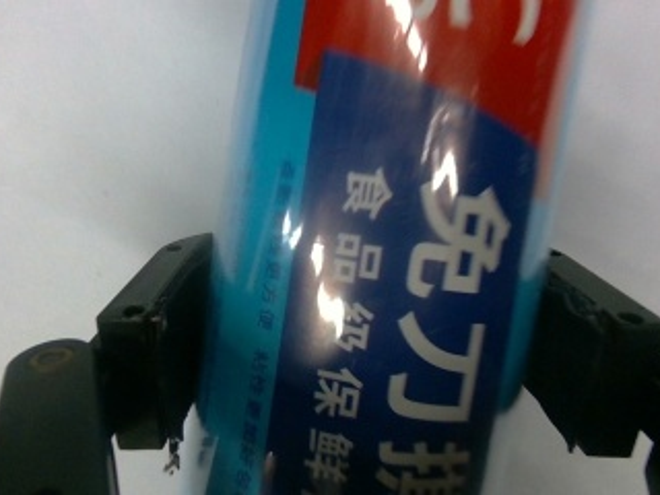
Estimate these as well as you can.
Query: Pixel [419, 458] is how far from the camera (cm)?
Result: 5.9 cm
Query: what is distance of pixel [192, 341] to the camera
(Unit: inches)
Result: 3.0 in
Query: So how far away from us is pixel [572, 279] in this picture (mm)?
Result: 79 mm
